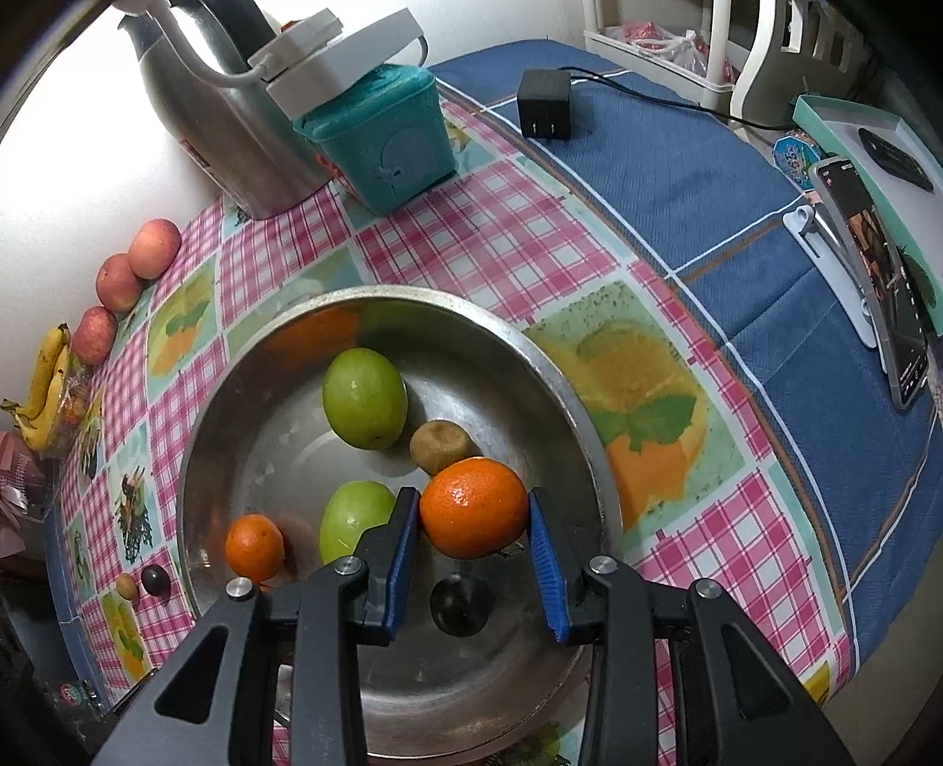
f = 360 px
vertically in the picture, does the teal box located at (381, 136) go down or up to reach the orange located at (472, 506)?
Down.
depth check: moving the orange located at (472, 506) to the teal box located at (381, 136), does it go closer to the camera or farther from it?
Farther.
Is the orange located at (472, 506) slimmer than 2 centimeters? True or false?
False.
